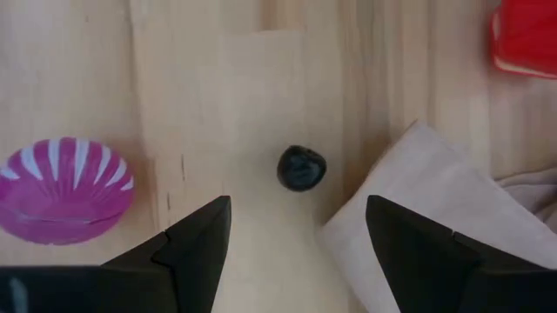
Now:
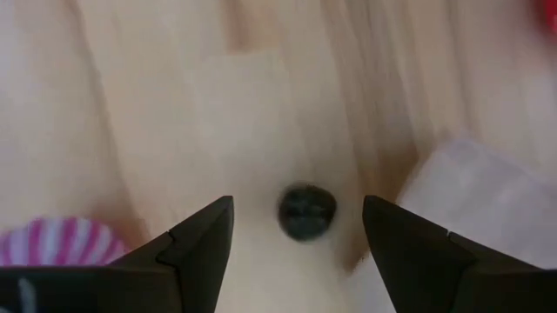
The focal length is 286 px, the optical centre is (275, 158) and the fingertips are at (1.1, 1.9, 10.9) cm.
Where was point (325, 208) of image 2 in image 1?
[319, 166]
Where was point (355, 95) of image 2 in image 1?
[352, 85]
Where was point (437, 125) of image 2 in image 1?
[407, 119]
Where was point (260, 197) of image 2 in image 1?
[262, 153]
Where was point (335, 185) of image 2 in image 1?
[324, 150]
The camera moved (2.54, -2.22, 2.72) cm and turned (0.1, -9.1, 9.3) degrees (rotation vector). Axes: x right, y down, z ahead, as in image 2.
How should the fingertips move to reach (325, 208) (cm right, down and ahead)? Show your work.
In image 1: (319, 166)
Lens distortion: small
With the camera's turn undone = (319, 166) rotated by (-0.1, 9.1, -9.3) degrees = (368, 156)
Shift in y = 156 - 208 = -52 px
Pixels from centre = 156 - 158 = -2 px
Depth = (focal length × move down - pixels from centre × move ahead) / shift = (286 × (-2.22) - (-2) × 2.72) / (-52) = (-634.92 - (-5.44)) / (-52) = -629.48 / (-52) = 12.1 cm
Right of the camera = (x - centre x) × depth / focal length = (325 - 275) × 12.1 / 286 = 2.1 cm
Down from the camera = (y - centre y) × depth / focal length = (208 - 158) × 12.1 / 286 = 2.1 cm
From the fingertips = (right, down, depth) - fingertips = (2.1, 2.1, 12.1) - (1.1, 1.9, 10.9) = (1.0, 0.2, 1.2) cm
Is that point where the fingertips would close? maybe
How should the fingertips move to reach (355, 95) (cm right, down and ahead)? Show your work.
In image 1: (352, 85)
Lens distortion: small
With the camera's turn undone = (352, 85) rotated by (-0.1, 9.1, -9.3) degrees = (389, 66)
Shift in x = 389 - 355 = 34 px
Pixels from centre = 389 - 275 = 114 px
Depth = (focal length × move right - pixels from centre × move ahead) / shift = (286 × 2.54 - 114 × 2.72) / 34 = (726.44 - 310.08) / 34 = 416.36 / 34 = 12.2 cm
Right of the camera = (x - centre x) × depth / focal length = (355 - 275) × 12.2 / 286 = 3.4 cm
Down from the camera = (y - centre y) × depth / focal length = (95 - 158) × 12.2 / 286 = -2.7 cm
From the fingertips = (right, down, depth) - fingertips = (3.4, -2.7, 12.2) - (1.1, 1.9, 10.9) = (2.3, -4.6, 1.3) cm
Is that point where the fingertips would close? no
